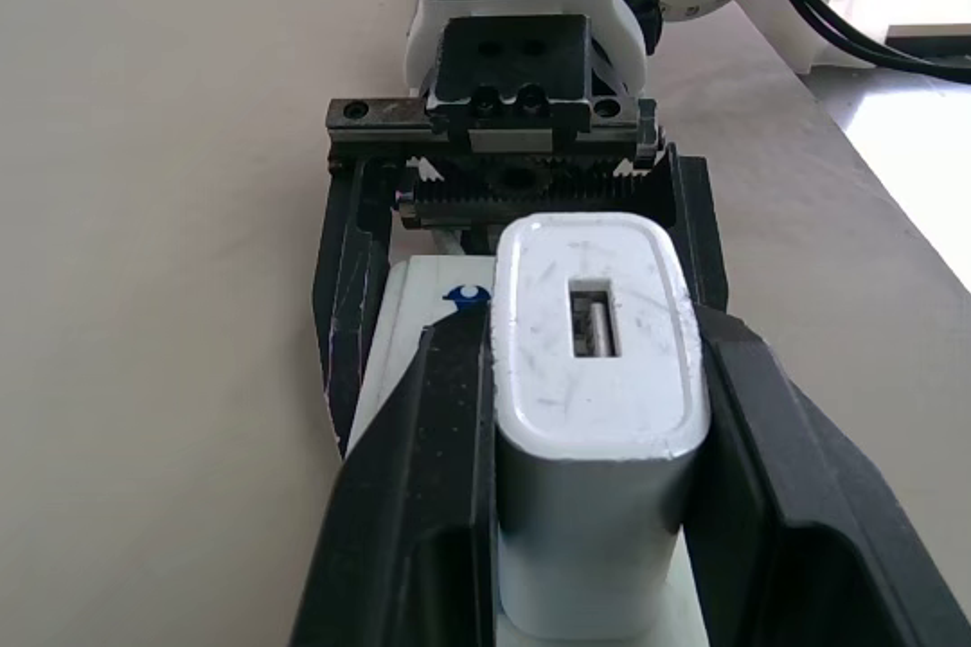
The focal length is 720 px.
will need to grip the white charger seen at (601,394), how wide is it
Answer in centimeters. around 2.1 cm
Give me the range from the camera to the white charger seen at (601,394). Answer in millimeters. around 72 mm
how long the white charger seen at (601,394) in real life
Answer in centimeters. around 5.4 cm
